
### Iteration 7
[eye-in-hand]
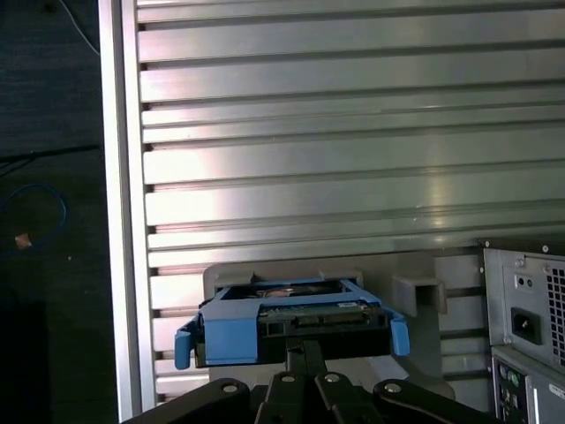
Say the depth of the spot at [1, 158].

Its depth is about 38.2 inches.

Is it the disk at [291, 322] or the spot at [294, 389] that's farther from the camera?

The disk at [291, 322] lies farther out.


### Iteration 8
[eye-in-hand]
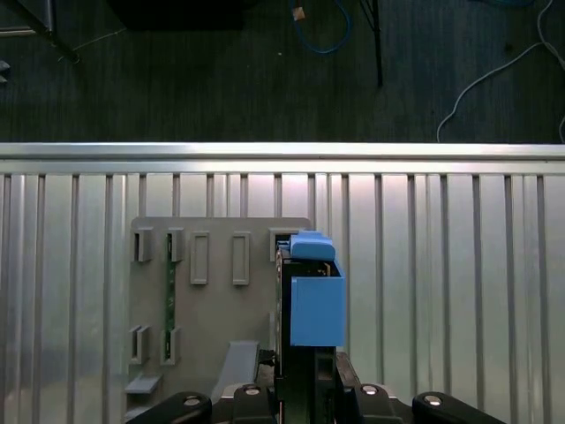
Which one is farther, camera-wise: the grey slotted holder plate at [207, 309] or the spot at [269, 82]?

That would be the spot at [269, 82].


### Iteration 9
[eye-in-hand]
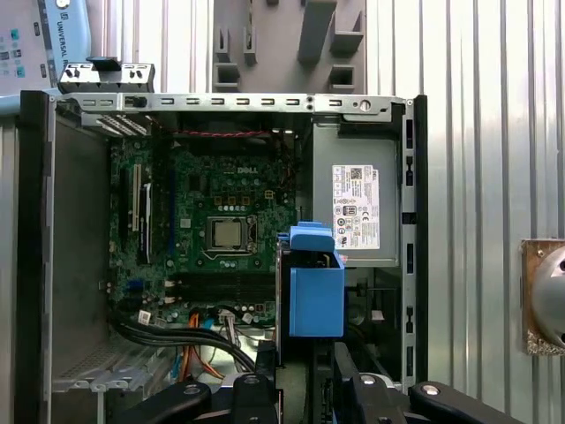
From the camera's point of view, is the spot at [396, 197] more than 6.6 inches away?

yes


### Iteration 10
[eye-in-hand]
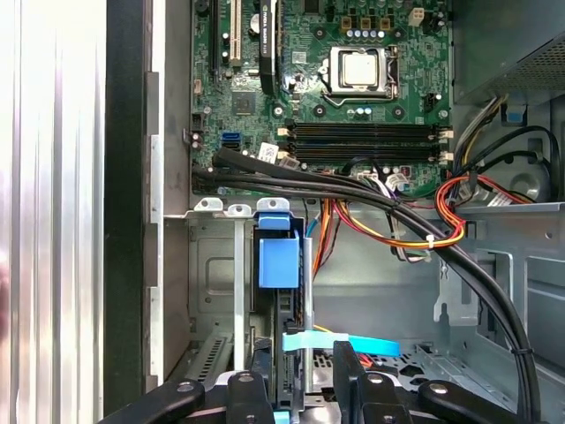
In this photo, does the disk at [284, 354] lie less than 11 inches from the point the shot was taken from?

yes


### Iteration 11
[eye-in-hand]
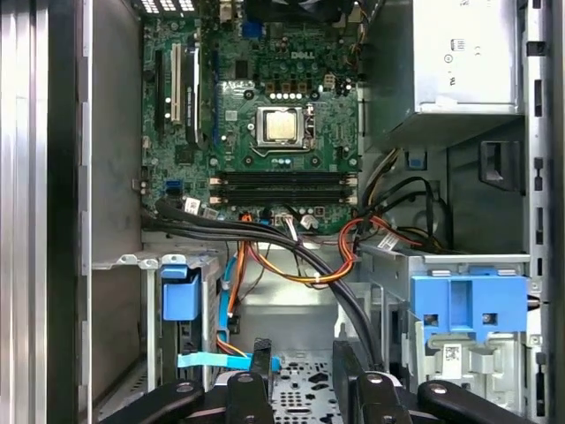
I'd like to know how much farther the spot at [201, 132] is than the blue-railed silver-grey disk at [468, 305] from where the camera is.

3.6 inches.

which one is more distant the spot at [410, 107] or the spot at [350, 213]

It would be the spot at [350, 213].

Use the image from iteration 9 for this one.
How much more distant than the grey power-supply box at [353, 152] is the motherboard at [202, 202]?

It's 5.3 inches farther away.

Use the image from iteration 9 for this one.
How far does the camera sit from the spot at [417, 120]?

I'd say 12.3 inches.

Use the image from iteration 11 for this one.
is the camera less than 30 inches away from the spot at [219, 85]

yes

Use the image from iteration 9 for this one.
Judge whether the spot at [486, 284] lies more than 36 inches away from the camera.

no

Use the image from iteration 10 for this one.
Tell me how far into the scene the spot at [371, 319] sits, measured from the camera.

Roughly 13.5 inches.

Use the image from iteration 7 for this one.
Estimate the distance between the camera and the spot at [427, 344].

Approximately 12.9 inches.

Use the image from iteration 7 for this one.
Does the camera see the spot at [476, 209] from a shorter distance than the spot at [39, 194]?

yes

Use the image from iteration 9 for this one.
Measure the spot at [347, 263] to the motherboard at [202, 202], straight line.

Close to 8.8 inches.

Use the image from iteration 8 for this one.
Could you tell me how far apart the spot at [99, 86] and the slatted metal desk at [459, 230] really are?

About 50.2 inches, straight-line.

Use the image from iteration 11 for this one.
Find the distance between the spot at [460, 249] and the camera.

About 14.7 inches from the camera.

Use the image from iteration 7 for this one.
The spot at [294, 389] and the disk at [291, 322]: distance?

Straight line: 3.0 inches.

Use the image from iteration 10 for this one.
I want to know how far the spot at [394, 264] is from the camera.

Roughly 13.6 inches.

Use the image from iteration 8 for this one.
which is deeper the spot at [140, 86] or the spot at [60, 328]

The spot at [140, 86] is further.

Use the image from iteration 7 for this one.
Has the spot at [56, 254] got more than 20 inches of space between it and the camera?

yes

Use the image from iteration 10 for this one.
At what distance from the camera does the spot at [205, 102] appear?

12.8 inches or so.

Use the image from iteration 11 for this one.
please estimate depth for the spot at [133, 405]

Approximately 3.7 inches.

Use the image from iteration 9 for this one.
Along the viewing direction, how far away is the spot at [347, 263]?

It's 12.6 inches away.

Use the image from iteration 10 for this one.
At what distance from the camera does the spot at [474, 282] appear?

Roughly 9.3 inches.

